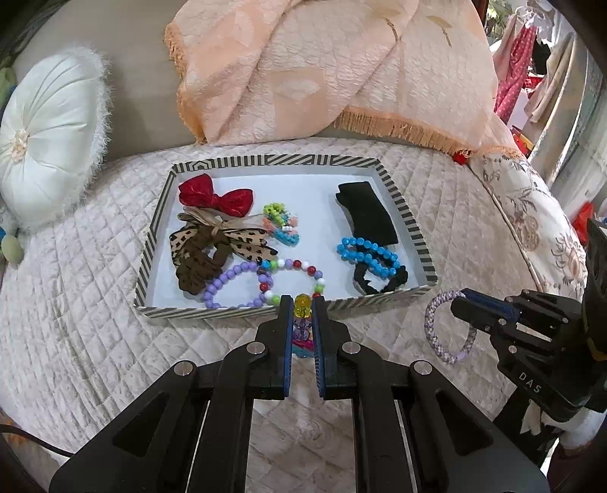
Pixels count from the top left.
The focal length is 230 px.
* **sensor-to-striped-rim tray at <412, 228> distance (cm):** 28.2
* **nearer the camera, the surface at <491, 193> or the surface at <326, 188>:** surface at <326, 188>
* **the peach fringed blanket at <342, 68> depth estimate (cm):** 31.2
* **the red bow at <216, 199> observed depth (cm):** 28.5
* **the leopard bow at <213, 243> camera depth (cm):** 25.7
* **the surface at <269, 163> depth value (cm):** 33.5
